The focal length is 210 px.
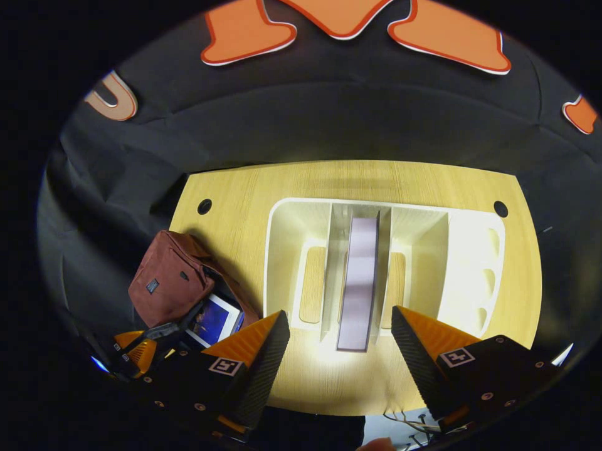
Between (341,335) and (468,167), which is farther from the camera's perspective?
(468,167)

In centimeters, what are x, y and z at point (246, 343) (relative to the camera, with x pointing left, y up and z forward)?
(3.6, -7.9, 9.7)

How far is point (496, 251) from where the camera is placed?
0.19 meters

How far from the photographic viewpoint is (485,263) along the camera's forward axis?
0.20 meters

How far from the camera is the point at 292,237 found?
15.25 inches

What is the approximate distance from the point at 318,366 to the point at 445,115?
25.02 inches

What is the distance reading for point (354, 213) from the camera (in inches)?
11.31

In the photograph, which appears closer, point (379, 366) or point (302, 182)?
point (379, 366)

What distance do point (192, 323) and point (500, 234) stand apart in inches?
27.53

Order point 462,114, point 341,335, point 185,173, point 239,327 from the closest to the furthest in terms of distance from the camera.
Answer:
point 341,335 < point 462,114 < point 239,327 < point 185,173

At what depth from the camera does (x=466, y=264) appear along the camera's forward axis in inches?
8.41

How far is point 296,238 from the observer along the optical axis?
415 mm

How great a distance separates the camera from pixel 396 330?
118mm

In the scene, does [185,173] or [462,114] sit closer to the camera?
[462,114]

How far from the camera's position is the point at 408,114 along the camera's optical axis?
10.41 inches

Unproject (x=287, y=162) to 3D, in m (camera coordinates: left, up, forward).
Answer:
(0.045, 0.214, 0.573)

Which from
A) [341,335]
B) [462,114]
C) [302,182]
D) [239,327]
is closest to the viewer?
[341,335]

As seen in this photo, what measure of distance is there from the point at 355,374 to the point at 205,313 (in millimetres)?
390

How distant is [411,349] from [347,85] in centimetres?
35.8

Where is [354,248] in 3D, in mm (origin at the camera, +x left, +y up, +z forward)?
(-55, -27, 197)

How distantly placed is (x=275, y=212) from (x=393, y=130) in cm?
29.4

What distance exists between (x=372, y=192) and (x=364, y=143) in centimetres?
14.5

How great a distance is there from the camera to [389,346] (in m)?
0.32
